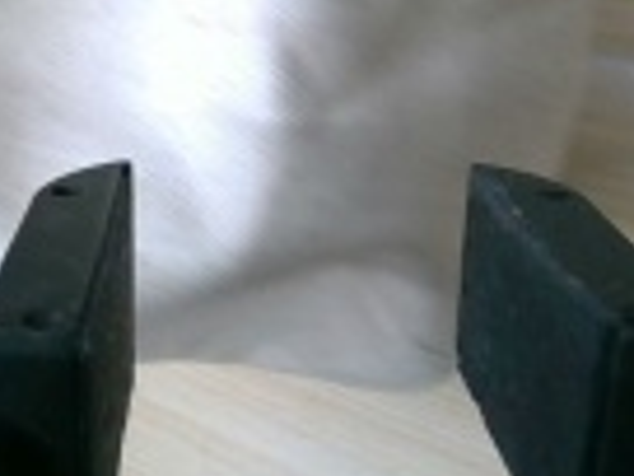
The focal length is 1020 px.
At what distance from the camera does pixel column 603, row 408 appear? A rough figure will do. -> Relative to the camera, pixel column 603, row 408 sits at a depth of 8 cm.
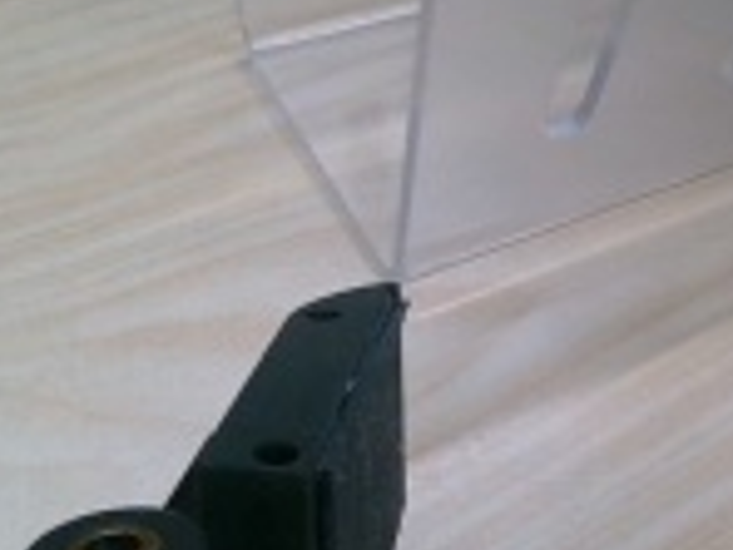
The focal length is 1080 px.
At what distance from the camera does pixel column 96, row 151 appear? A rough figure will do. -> Relative to the camera, pixel column 96, row 151 sits at a depth of 21 cm.
